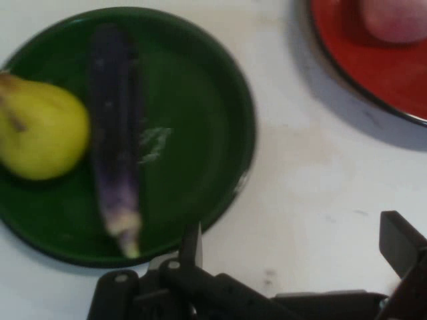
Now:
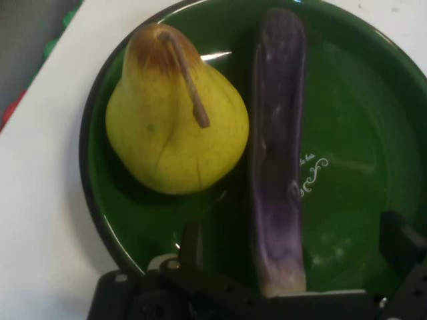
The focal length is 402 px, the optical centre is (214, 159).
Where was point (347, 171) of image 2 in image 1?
[185, 134]
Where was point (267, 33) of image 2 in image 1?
[97, 46]
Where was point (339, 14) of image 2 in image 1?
[158, 15]
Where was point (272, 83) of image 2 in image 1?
[103, 83]
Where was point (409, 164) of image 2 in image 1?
[227, 118]
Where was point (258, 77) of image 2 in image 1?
[93, 81]
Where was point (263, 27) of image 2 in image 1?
[94, 43]
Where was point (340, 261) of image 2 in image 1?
[182, 199]
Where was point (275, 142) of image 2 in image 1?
[108, 126]
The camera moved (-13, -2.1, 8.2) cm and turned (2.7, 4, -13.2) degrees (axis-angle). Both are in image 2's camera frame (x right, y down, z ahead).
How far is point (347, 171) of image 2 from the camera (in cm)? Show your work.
In image 1: (185, 134)
Lens distortion: small
Corrected for the turn = (185, 134) rotated by (-2.7, -4, 13.2) degrees = (161, 143)
Shift in x = 161 − 347 = -186 px
Pixels from centre = 161 − 214 = -53 px
Depth = (focal length × move right − pixels from centre × move ahead) / shift = (402 × (-13) − (-53) × 8.2) / (-186) = (-5226 − (-434.6)) / (-186) = -4791.4 / (-186) = 25.8 cm
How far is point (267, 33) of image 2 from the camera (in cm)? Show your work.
In image 1: (97, 46)
Lens distortion: small
Corrected for the turn = (97, 46) rotated by (-2.7, -4, 13.2) degrees = (95, 37)
Shift in x = 95 − 267 = -172 px
Pixels from centre = 95 − 214 = -119 px
Depth = (focal length × move right − pixels from centre × move ahead) / shift = (402 × (-13) − (-119) × 8.2) / (-172) = (-5226 − (-975.8)) / (-172) = -4250.2 / (-172) = 24.7 cm
